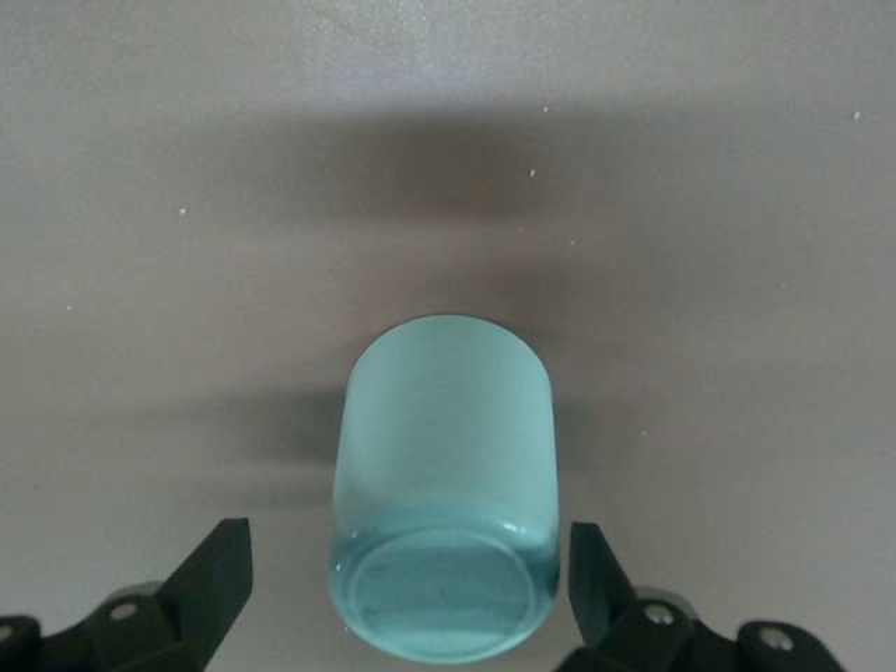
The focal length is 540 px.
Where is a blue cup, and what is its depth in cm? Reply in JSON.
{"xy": [445, 549], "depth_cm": 11.9}
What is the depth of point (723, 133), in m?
0.159
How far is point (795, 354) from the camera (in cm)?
18.9
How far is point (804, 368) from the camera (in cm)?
19.1
